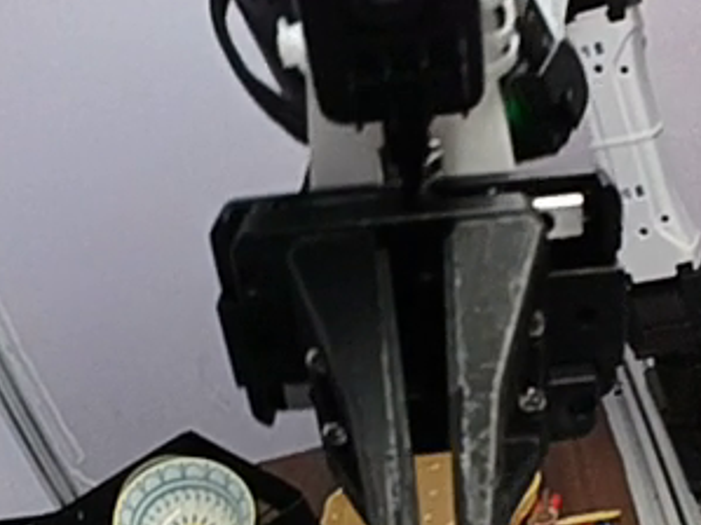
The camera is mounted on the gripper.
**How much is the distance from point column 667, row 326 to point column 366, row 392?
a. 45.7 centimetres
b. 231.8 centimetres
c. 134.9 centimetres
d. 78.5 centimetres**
a.

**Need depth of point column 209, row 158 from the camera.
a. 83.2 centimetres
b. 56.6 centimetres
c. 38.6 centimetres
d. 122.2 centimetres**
a.

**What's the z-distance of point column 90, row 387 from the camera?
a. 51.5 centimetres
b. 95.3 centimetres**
b.

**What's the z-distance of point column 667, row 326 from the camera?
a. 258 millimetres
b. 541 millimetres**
b.

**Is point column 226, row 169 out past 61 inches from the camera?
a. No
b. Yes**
a.

